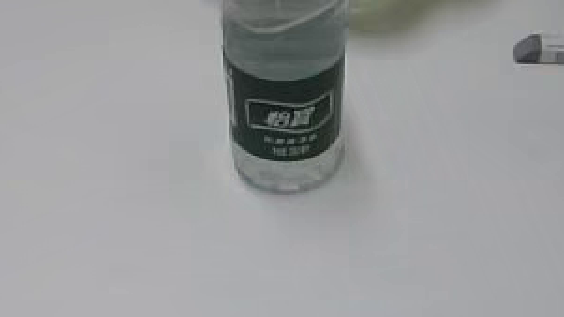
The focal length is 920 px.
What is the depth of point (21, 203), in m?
0.49
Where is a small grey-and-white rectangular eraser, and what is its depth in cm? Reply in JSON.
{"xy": [542, 45], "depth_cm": 53.0}
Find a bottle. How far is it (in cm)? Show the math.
Location: (285, 8)
Edge pixels: (223, 12), (347, 12)
Size in pixels = 347 - 223 = 124 px
True size: about 5.5 cm
Distance = focal length * true size / size in pixels = 920 * 5.5 / 124 = 40.8 cm
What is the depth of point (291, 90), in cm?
42.7
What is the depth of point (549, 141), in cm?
49.3
